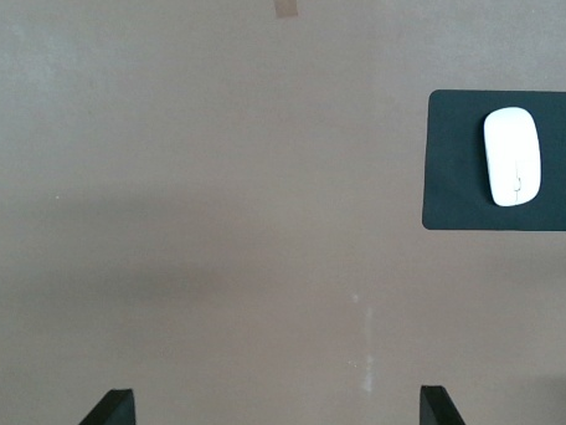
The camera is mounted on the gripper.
**Question:** Where should a robot be, left or right of the mouse, to pull it away from the side edge of the picture it's nearest?
**Answer:** left

**Question:** From which side should air be blown at the mouse to move it away from the photo's middle, right or left?
**Answer:** left

